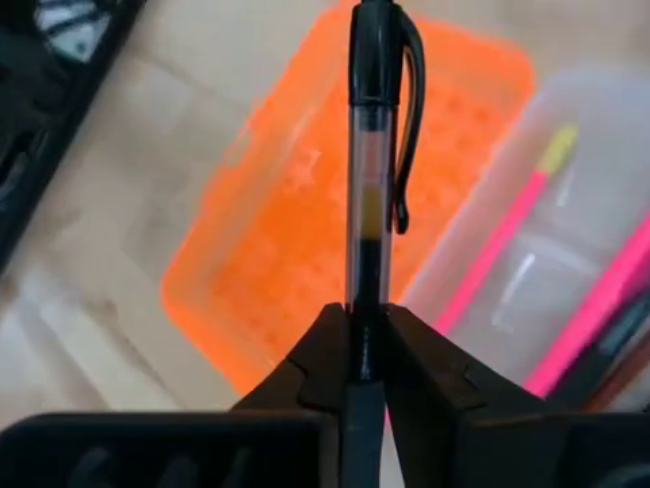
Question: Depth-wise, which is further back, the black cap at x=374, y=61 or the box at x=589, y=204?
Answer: the box

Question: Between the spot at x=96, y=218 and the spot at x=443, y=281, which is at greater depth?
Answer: the spot at x=96, y=218

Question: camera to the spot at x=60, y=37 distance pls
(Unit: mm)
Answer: roughly 382 mm

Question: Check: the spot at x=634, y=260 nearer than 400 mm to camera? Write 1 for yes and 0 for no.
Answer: 1

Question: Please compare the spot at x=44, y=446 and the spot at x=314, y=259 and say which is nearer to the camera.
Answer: the spot at x=44, y=446

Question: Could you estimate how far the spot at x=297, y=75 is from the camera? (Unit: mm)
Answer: roughly 255 mm

